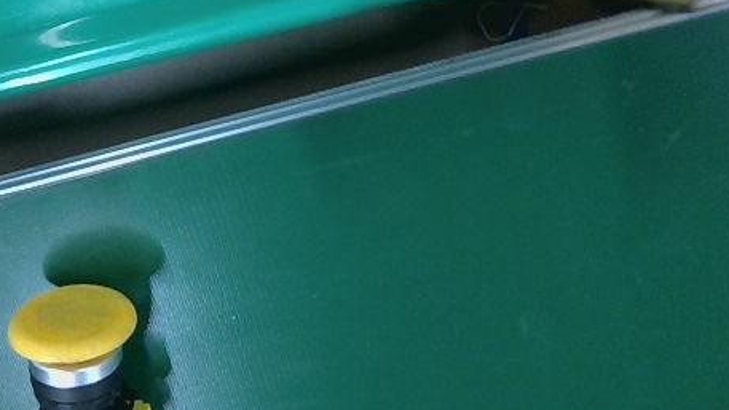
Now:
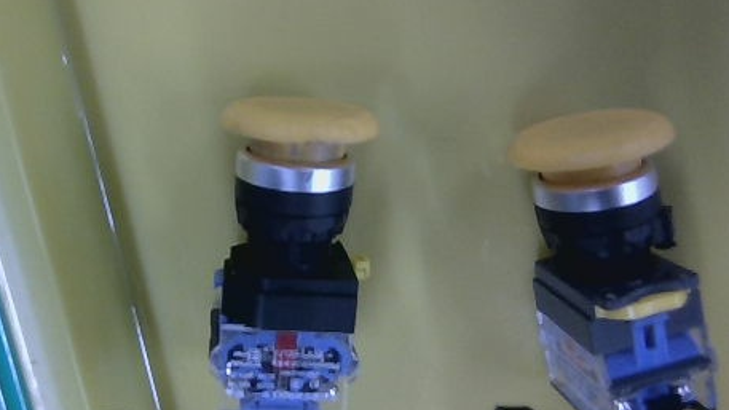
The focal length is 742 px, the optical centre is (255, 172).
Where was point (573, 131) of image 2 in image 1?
out of view
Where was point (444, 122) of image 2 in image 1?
out of view
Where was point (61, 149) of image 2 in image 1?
out of view
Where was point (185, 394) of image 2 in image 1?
out of view
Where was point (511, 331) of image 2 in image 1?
out of view
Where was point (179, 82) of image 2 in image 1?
out of view
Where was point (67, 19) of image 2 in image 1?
out of view
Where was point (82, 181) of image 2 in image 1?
out of view
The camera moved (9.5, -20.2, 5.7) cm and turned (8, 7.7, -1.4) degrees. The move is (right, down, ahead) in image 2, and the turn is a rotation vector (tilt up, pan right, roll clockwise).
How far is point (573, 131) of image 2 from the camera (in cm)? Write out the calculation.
In image 1: out of view, so can't triangulate
Estimated depth ≈ 18.3 cm
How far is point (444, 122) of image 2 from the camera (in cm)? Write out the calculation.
In image 1: out of view, so can't triangulate
Estimated depth ≈ 20.1 cm
